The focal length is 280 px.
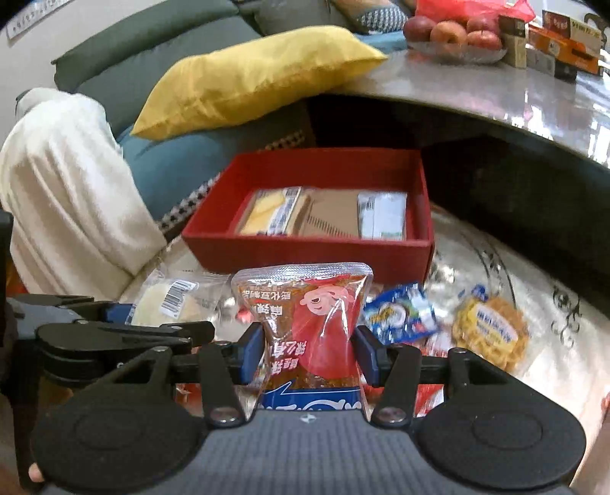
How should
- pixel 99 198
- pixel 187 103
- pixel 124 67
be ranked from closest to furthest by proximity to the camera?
pixel 99 198
pixel 187 103
pixel 124 67

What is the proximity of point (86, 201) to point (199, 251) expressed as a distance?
0.640ft

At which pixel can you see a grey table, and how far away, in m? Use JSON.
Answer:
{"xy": [514, 88], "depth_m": 0.282}

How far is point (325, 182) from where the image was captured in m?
0.430

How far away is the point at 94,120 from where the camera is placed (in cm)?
32.0

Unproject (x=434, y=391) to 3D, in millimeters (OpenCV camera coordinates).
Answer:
(96, 99, 185)

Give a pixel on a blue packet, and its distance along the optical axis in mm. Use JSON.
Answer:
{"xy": [401, 317], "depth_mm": 257}

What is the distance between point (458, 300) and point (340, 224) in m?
0.183

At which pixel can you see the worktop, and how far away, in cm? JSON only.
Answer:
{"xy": [534, 267], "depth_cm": 28.2}

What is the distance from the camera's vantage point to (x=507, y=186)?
0.268m

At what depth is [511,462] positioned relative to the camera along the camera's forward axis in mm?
32

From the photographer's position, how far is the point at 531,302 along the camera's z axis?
249 mm

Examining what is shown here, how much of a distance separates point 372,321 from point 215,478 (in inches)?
9.25

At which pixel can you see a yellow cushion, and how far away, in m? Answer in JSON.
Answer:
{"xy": [252, 72], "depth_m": 0.337}

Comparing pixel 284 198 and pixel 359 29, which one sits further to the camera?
pixel 359 29

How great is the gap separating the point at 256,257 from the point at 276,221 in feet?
0.242

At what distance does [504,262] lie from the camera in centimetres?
29.9

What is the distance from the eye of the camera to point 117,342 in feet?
0.362

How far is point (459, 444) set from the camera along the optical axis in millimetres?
41

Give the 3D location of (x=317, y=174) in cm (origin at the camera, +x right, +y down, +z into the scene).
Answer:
(1.4, -13.7, 42.3)

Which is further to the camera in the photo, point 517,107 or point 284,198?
point 284,198
